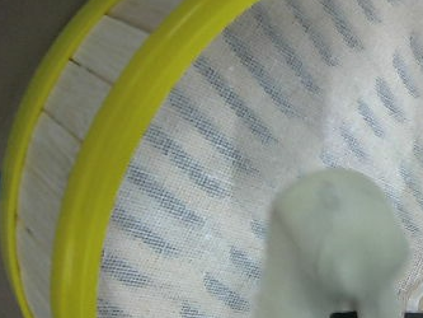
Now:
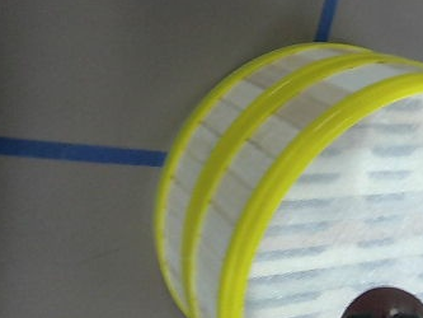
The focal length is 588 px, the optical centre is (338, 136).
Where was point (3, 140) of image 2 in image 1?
out of view
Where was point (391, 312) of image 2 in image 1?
on the gripper
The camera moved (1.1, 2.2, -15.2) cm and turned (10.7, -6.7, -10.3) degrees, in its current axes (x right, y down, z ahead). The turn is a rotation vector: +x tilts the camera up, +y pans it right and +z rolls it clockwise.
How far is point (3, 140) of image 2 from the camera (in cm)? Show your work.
In image 1: out of view, so can't triangulate
Estimated depth ≈ 30.8 cm
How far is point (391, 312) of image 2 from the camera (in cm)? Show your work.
In image 1: it moves with the camera, so can't triangulate
Estimated depth ≈ 16.8 cm
